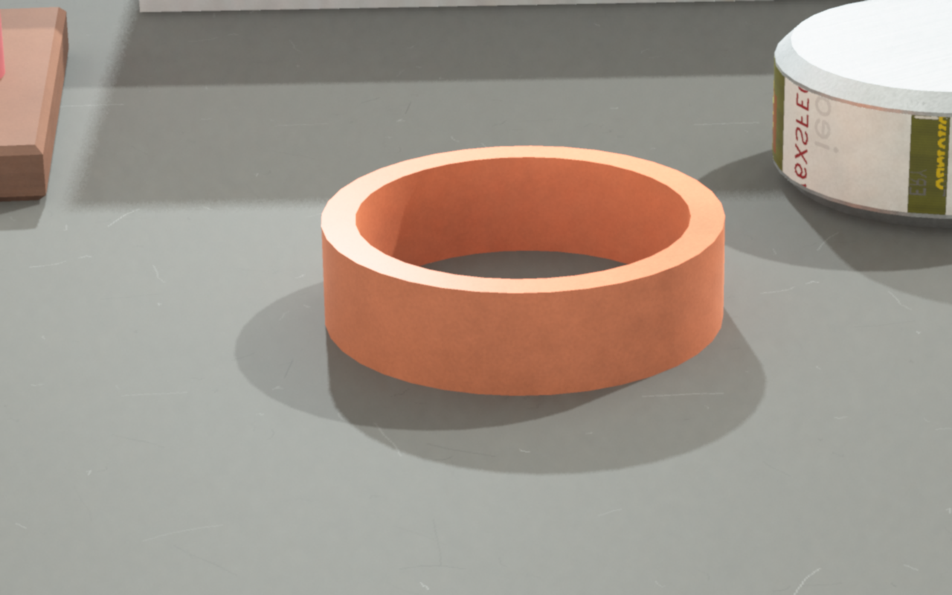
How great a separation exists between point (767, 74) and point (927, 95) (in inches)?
5.07

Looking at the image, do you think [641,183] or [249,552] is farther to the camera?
[641,183]

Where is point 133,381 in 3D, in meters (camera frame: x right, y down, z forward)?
(-0.075, 0.018, 0.659)

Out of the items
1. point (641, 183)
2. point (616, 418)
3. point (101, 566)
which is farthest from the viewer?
point (641, 183)

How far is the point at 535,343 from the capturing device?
644 mm

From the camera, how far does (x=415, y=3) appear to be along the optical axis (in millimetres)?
905

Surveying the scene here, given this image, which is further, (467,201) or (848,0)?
(848,0)

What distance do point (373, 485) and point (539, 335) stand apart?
0.06m

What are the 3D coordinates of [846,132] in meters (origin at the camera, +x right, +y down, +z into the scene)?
(0.090, -0.040, 0.730)

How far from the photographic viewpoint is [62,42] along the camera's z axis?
2.767ft

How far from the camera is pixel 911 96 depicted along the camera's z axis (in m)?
0.72

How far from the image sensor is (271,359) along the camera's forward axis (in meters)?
0.67

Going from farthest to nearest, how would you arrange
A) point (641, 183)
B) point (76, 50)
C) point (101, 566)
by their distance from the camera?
1. point (76, 50)
2. point (641, 183)
3. point (101, 566)

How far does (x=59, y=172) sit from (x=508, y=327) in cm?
18.4

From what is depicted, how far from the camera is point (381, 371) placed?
661 mm

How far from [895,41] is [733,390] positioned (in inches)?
5.66

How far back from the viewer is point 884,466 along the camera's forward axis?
0.61 metres

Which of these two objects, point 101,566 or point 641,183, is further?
point 641,183

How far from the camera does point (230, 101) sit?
2.726ft

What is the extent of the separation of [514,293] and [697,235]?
52 mm

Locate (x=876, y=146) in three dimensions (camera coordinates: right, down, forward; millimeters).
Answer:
(97, -36, 726)

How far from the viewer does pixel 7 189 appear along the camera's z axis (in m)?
0.76

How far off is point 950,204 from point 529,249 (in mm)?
102
